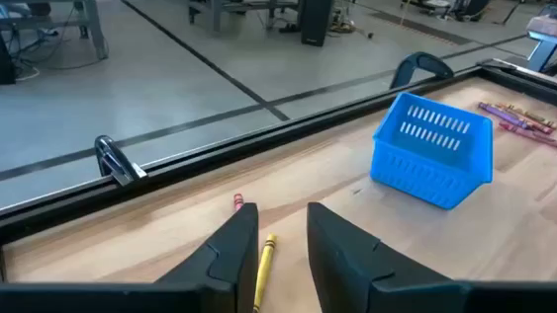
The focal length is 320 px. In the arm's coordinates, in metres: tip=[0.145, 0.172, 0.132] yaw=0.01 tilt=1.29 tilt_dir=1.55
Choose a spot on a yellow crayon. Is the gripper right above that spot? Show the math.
Yellow crayon: pixel (269, 245)
Where the gripper would land: below the picture
Error right in the picture ≈ 0.014 m
Error up in the picture ≈ 0.105 m
Picture right, in the arm's axes = (cos(yaw), sin(yaw)) = (cos(0.01), sin(0.01)) = (1.000, 0.010)
Picture up, in the arm's axes = (-sin(yaw), cos(yaw)) = (-0.010, 1.000)
Move = error right × picture right + error up × picture up = 0.014 × (1.000, 0.010) + 0.105 × (-0.010, 1.000) = (0.013, 0.105) m
New position = tip + move = (0.145, 0.172) + (0.013, 0.105) = (0.158, 0.277) m
Distance to move = √(0.013² + 0.105²) = 0.106 m
Lined up (within 0.02 m)? 0.106 ≥ 0.02, so no
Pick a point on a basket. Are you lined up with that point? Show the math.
Basket: pixel (441, 167)
Where the gripper would land: below the picture
Error right in the picture ≈ 0.179 m
Error up in the picture ≈ 0.170 m
Picture right, in the arm's axes = (cos(yaw), sin(yaw)) = (cos(0.01), sin(0.01)) = (1.000, 0.010)
Picture up, in the arm's axes = (-sin(yaw), cos(yaw)) = (-0.010, 1.000)
Move = error right × picture right + error up × picture up = 0.179 × (1.000, 0.010) + 0.170 × (-0.010, 1.000) = (0.177, 0.172) m
New position = tip + move = (0.145, 0.172) + (0.177, 0.172) = (0.322, 0.344) m
Distance to move = √(0.177² + 0.172²) = 0.247 m
Lined up (within 0.02 m)? 0.247 ≥ 0.02, so no
